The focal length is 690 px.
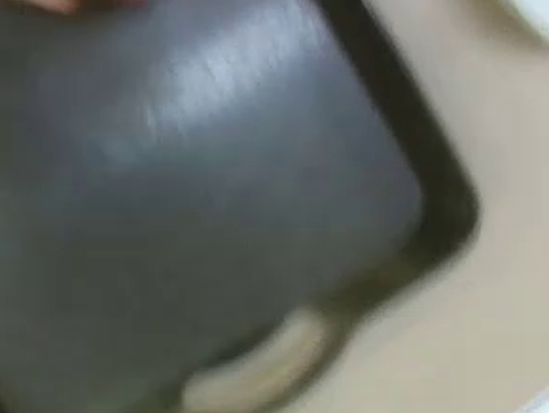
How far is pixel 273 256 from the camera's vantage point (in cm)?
34.7

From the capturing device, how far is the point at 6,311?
32.3 centimetres

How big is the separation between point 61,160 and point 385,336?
0.20m

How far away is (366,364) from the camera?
37.9cm

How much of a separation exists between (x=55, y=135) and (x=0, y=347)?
113 millimetres

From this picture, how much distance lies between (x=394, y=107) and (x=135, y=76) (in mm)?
126

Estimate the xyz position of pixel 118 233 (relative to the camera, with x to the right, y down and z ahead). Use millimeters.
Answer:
(-76, 13, 329)

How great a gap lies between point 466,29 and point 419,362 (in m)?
0.19

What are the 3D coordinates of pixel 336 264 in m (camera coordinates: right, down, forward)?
(0.032, 0.029, 0.354)

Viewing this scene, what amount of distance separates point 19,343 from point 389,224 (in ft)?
0.66

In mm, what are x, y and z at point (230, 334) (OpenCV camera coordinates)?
(-22, 66, 350)

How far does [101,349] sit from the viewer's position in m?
0.34

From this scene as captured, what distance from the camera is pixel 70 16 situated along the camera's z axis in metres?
0.30

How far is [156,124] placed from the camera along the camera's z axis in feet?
1.06

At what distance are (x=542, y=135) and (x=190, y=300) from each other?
214 millimetres

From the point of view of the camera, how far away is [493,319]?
0.39m

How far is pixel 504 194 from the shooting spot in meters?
0.37

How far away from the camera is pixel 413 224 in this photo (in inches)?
14.00
